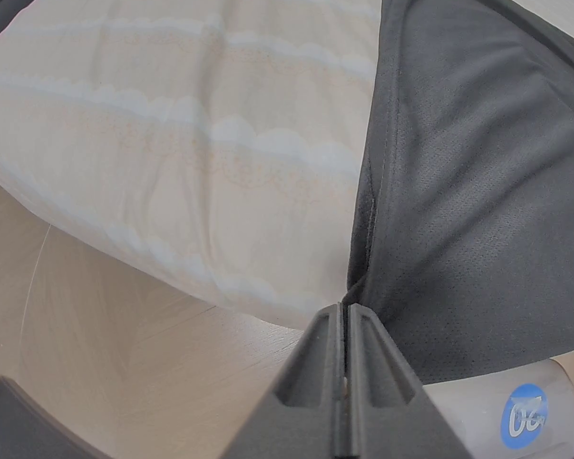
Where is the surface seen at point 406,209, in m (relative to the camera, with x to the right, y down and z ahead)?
(0.059, -0.008, 0.113)

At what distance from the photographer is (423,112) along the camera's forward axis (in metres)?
0.119

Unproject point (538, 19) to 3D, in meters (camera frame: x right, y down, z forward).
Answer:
(0.295, -0.247, 0.127)

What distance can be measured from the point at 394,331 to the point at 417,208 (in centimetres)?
6.3

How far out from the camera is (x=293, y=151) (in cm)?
12.2

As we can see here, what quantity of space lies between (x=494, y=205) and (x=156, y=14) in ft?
0.961

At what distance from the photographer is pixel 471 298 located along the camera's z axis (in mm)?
110

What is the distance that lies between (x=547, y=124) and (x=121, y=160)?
293mm

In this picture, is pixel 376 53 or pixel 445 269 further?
pixel 376 53

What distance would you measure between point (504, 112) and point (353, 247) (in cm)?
14.3

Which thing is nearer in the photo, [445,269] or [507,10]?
[445,269]

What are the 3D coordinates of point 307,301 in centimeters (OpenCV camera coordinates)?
(0.9, 3.5, 12.1)

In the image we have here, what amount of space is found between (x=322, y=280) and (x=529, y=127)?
178 mm

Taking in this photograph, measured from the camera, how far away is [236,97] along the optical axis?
130 mm

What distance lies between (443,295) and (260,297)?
9.3 centimetres

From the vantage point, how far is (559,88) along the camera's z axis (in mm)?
110

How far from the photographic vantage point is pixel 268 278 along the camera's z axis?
0.393ft

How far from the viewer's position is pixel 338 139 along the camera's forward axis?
123 mm

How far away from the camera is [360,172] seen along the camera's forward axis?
0.119 meters

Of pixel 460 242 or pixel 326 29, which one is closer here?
pixel 460 242

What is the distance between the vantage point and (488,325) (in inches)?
4.28
